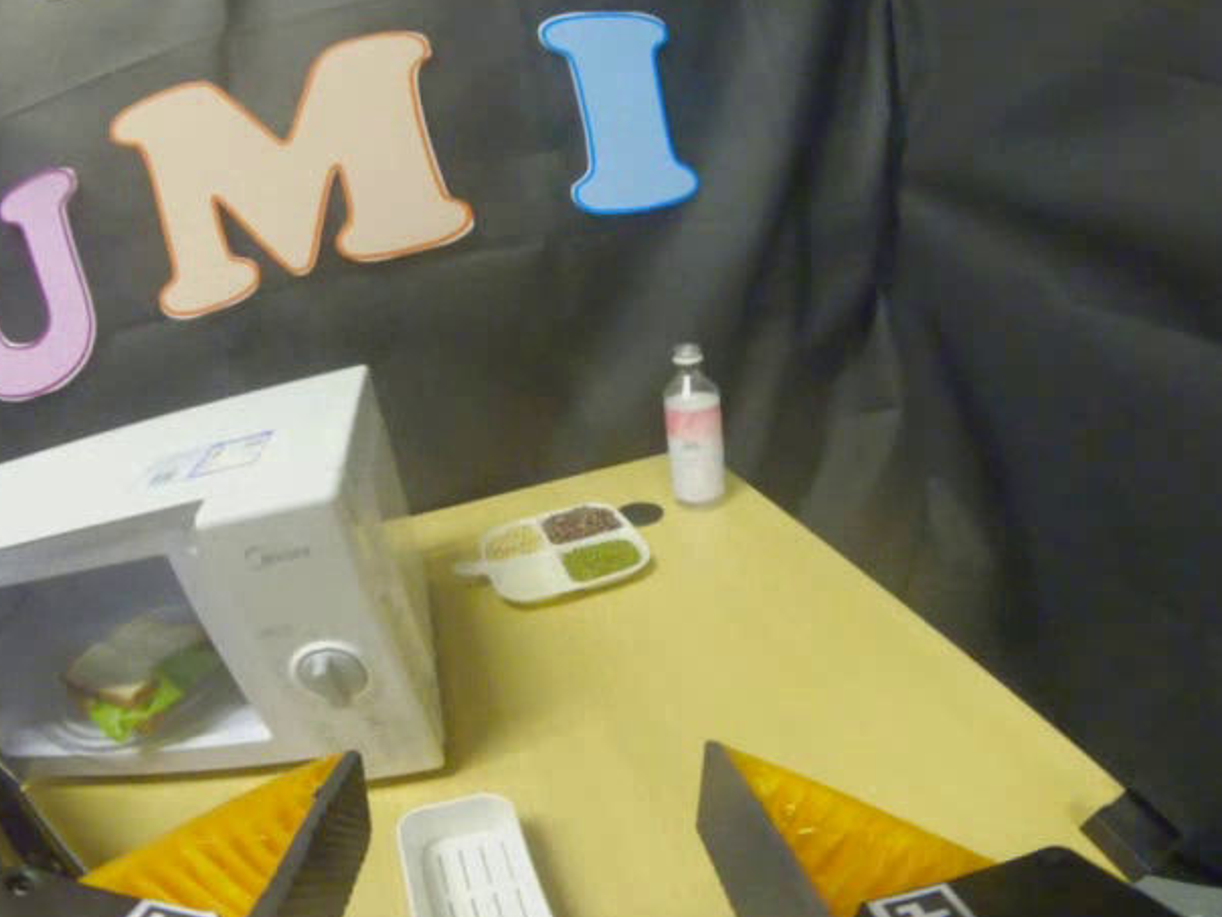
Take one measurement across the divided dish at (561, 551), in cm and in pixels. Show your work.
Real size ≈ 17.3 cm
Opposite edges: (467, 575), (639, 534)
Apparent size = √((639 − 467)² + (575 − 534)²) = 177 px
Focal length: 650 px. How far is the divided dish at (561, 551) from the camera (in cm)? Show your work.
Distance = focal length × real size ÷ apparent size = 650 × 17.3 ÷ 177 = 63.5 cm
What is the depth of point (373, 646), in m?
0.347
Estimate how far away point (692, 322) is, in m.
0.702
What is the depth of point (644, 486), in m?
0.727
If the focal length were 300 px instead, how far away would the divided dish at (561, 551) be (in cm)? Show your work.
Distance = focal length × real size ÷ apparent size = 300 × 17.3 ÷ 177 = 29.3 cm
